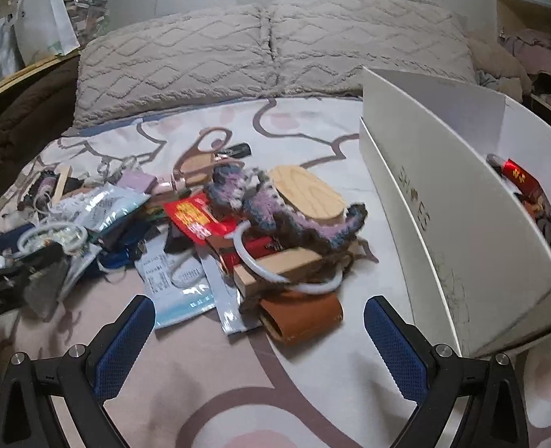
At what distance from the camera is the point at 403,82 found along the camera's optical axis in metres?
0.25

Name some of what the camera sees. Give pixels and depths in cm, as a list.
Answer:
- white box (459, 199): 10.2 cm
- red packet (194, 215): 20.5 cm

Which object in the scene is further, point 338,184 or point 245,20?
point 245,20

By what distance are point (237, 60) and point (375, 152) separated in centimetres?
52.0

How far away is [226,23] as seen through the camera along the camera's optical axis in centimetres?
53.3

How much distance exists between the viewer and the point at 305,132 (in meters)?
0.36

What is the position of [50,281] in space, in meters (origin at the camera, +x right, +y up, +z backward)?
(-0.215, -0.055, -0.160)

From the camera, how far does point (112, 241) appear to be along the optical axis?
0.680 feet

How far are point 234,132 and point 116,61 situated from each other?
0.57m

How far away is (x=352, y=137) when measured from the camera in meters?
0.34

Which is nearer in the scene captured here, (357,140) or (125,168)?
(125,168)

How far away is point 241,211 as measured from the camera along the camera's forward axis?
0.21 meters

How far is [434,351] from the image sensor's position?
64 mm

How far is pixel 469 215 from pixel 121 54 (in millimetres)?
867

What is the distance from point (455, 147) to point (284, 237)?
12.8 cm

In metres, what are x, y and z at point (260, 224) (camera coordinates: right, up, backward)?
(-0.011, 0.000, -0.185)

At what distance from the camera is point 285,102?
0.38m

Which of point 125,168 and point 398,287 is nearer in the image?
point 398,287
